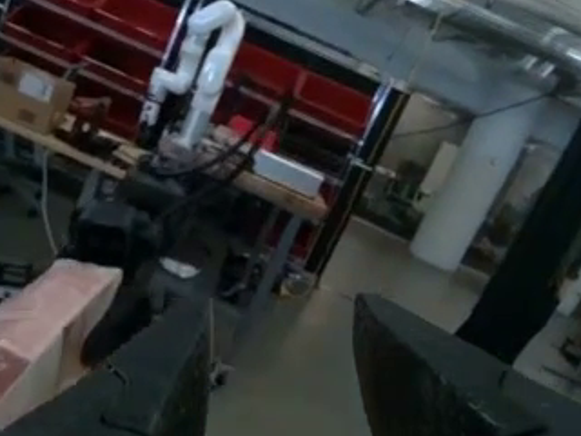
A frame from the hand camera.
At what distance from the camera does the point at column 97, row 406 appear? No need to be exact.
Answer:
Approximately 6 centimetres.
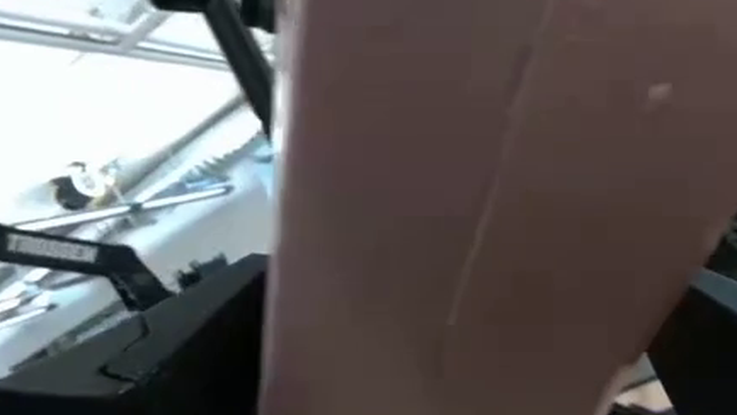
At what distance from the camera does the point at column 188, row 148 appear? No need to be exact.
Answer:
Approximately 478 centimetres.
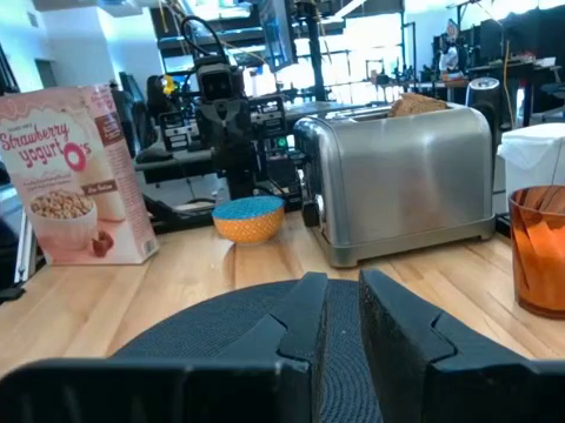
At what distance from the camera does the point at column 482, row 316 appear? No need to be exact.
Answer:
Approximately 37 centimetres.
